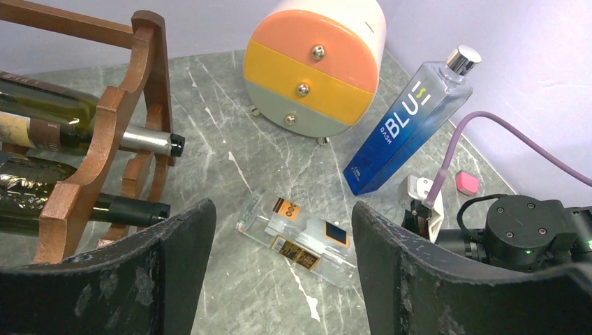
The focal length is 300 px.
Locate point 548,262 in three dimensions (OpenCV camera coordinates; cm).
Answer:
(27.5, 10.1, 32.3)

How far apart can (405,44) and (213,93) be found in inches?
24.72

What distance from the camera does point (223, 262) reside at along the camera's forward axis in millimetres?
457

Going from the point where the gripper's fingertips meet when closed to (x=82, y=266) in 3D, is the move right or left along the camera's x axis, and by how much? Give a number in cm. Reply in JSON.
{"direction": "left", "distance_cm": 4.2}

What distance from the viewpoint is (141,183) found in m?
0.353

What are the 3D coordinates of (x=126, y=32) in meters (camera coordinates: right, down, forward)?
(-0.176, -0.143, 0.312)

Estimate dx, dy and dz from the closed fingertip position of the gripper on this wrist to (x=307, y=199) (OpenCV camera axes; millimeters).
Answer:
(29, 38, 408)

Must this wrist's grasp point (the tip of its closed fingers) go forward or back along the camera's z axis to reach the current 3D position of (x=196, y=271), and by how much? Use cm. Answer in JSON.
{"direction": "back", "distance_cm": 2.8}

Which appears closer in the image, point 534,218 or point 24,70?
point 534,218

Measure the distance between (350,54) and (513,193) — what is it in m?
0.578

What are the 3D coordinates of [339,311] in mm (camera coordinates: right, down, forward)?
(69, 220, 463)

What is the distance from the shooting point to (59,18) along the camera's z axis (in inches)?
11.80

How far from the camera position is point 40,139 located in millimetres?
315

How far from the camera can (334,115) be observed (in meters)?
0.547

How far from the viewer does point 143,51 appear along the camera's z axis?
0.298 metres

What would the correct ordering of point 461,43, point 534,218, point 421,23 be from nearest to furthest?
point 534,218 → point 461,43 → point 421,23

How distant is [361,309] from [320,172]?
25.5 cm

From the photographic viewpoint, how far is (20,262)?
385 mm

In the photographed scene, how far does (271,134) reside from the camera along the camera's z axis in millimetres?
618

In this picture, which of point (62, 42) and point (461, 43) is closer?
point (62, 42)

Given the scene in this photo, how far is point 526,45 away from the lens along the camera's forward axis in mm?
669

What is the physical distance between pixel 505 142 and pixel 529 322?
2.916ft

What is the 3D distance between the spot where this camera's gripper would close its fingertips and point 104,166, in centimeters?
17.3

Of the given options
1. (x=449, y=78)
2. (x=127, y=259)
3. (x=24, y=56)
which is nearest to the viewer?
(x=127, y=259)

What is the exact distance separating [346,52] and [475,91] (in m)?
0.524

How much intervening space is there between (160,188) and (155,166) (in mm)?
47

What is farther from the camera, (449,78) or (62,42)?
(62,42)
